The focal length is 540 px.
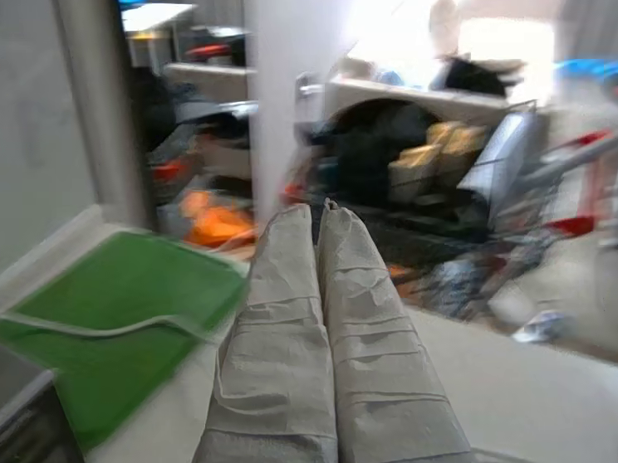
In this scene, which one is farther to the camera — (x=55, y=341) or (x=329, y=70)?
(x=329, y=70)

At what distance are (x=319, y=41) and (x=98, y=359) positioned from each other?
137.9cm

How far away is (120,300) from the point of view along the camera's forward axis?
809 mm

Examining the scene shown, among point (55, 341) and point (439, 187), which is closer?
point (55, 341)

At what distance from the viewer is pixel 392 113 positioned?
1.40 meters

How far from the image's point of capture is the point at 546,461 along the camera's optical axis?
661mm

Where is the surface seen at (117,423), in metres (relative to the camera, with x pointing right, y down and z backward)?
(-0.242, 0.243, -0.646)

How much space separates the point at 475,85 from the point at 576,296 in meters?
0.88

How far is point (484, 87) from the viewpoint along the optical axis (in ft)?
6.99

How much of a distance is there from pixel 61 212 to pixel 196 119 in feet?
2.26

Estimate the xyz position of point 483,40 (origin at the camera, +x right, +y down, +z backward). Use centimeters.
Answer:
(86.8, -96.4, -282.5)

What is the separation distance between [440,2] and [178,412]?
2531mm

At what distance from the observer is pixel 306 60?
1741mm

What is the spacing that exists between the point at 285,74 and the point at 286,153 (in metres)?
0.25

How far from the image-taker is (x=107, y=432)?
63.4 centimetres

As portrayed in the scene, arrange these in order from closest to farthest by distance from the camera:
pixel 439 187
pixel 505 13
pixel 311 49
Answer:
pixel 439 187 < pixel 311 49 < pixel 505 13

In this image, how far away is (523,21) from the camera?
9.575 feet

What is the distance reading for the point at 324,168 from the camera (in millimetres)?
1357

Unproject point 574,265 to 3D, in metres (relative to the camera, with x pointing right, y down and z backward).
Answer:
(1.040, 0.139, -2.204)

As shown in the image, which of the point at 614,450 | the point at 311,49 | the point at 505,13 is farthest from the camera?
the point at 505,13

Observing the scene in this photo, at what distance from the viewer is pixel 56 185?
34.15 inches

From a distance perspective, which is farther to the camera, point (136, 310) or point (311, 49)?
point (311, 49)

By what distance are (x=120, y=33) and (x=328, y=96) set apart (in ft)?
3.66
